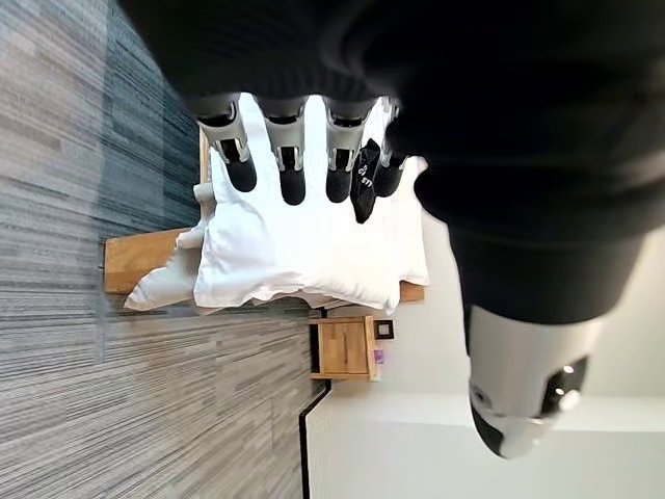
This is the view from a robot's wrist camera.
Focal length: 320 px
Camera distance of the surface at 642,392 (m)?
1.53m
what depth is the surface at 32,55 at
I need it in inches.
24in
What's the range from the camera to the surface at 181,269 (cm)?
67cm
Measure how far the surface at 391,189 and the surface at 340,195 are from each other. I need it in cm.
5cm
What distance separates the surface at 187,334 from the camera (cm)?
95cm
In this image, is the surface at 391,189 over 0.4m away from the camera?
No
